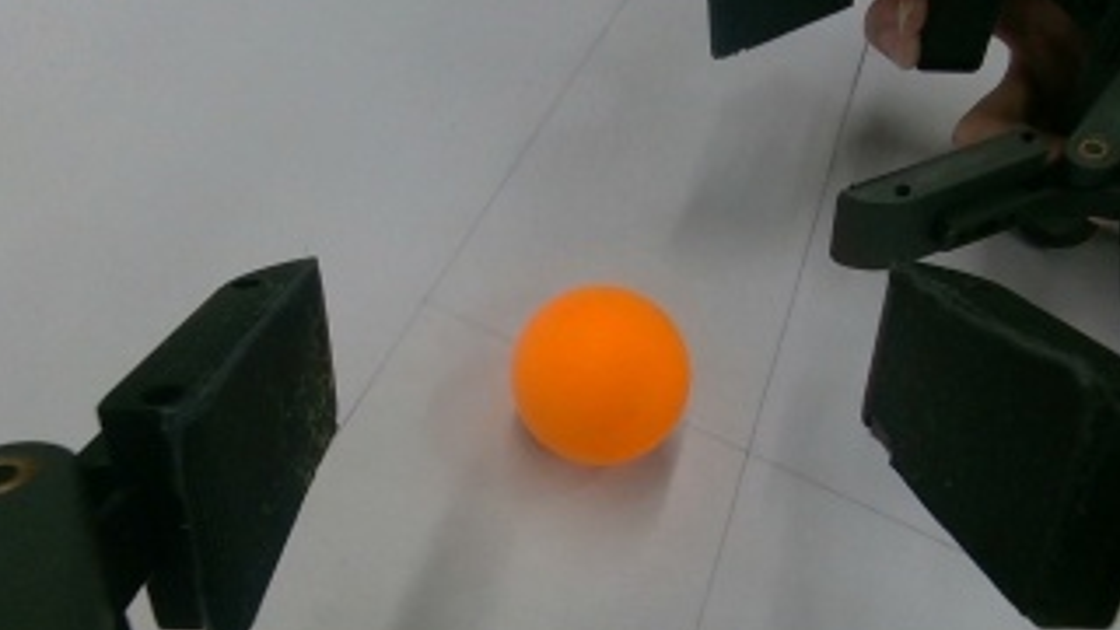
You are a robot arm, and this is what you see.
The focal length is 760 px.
Q: Before I do anything, I need to know how wide the ball is.
A: 3.8 centimeters.
Q: Checking: how far is the ball from my camera right now?
A: 15.5 centimeters.
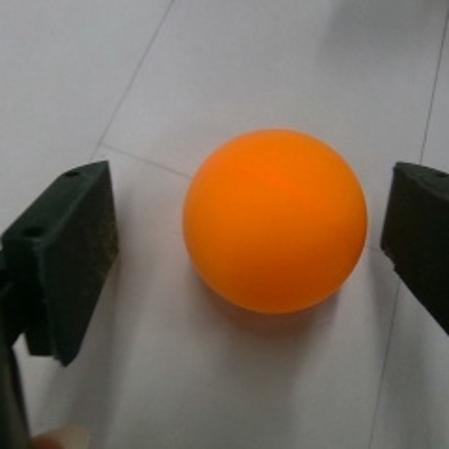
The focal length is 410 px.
Q: Before I do anything, I need to know how wide the orange ball is.
A: 3.7 centimeters.
Q: Checking: how far is the orange ball from my camera right now?
A: 7.4 centimeters.
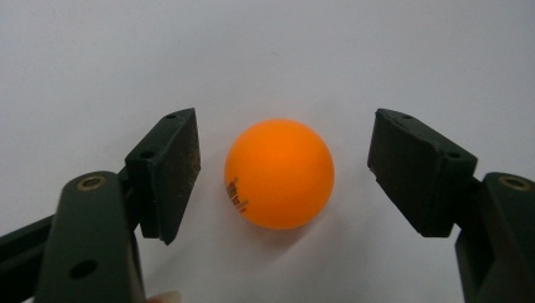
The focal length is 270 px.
Q: Checking: how far is the ball from my camera right now?
A: 8.4 centimeters.
